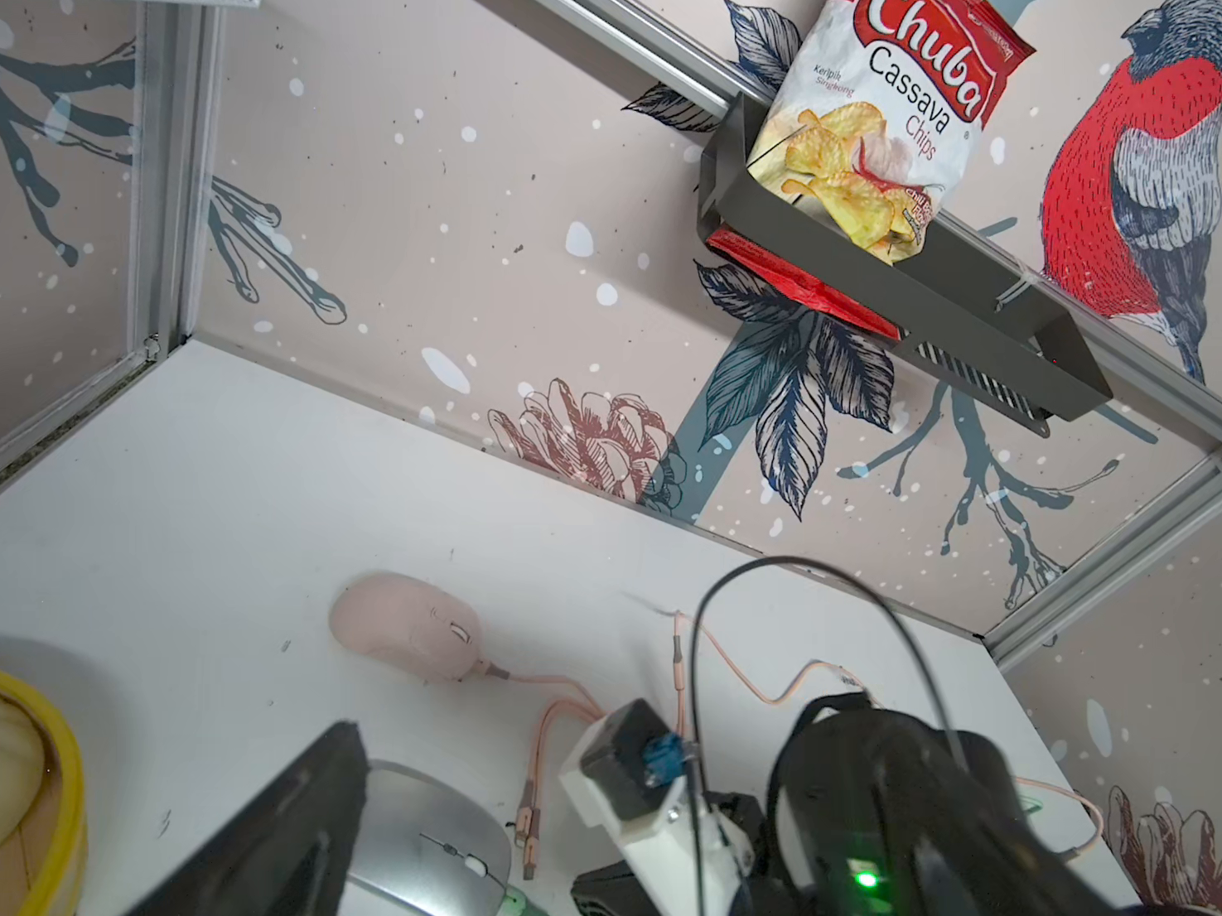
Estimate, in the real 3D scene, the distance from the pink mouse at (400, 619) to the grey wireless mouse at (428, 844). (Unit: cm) approx. 13.2 cm
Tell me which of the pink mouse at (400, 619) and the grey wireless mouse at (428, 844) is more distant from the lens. the pink mouse
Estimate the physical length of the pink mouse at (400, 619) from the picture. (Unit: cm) approx. 11.0 cm
